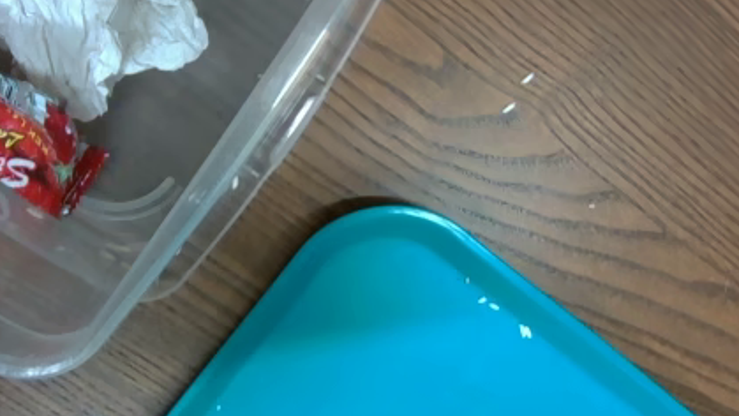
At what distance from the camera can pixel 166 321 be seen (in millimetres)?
242

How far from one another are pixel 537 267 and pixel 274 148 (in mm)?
127

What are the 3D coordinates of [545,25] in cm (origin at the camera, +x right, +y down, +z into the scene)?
(7.5, -7.8, 24.8)

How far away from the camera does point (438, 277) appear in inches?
9.85

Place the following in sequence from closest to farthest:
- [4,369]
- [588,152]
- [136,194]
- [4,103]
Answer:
[4,369] → [4,103] → [136,194] → [588,152]

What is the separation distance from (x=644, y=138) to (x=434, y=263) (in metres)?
0.112

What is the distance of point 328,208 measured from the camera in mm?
245

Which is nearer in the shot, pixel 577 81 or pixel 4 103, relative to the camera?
pixel 4 103

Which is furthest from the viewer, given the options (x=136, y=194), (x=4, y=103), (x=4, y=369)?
(x=136, y=194)

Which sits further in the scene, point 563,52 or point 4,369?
point 563,52

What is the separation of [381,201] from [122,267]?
109mm

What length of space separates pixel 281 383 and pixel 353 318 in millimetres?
43

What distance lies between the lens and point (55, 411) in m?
0.241

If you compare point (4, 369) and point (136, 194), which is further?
point (136, 194)

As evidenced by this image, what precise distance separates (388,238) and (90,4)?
0.136 meters

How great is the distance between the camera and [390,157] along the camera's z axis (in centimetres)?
24.6

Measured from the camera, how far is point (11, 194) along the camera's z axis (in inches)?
8.88

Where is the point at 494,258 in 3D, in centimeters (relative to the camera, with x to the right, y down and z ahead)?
(5.4, 2.2, 24.3)

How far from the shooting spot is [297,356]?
0.248m

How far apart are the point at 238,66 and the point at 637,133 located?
6.92 inches

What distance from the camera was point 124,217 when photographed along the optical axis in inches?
9.12

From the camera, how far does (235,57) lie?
232 millimetres

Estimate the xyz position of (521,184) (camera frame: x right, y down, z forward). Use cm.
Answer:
(6.7, -1.0, 25.3)
